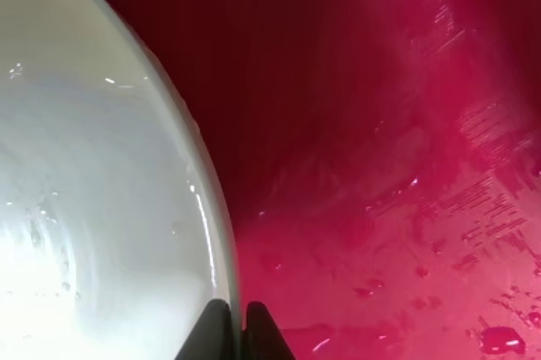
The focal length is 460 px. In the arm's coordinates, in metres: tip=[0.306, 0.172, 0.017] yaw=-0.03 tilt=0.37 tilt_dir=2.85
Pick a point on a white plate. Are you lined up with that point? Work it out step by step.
White plate: at (44, 267)
Going straight down, the gripper lands at: (267, 266)
Gap right in the picture: about -0.063 m
Gap up in the picture: about -0.009 m
Picture right, in the arm's axes = (cos(yaw), sin(yaw)) = (cos(-0.03), sin(-0.03)) = (1.000, -0.030)
Picture up, in the arm's axes = (-sin(yaw), cos(yaw)) = (0.030, 1.000)
Move = gap right * picture right + gap up * picture up = -0.063 * (1.000, -0.030) + (-0.009) * (0.030, 1.000) = (-0.063, -0.007) m
Goal = tip + move = (0.306, 0.172) + (-0.063, -0.007) = (0.243, 0.165) m
Distance to move = sqrt((-0.063)^2 + (-0.007)^2) = 0.063 m
Lined up (within 0.02 m)? 0.063 >= 0.02, so no
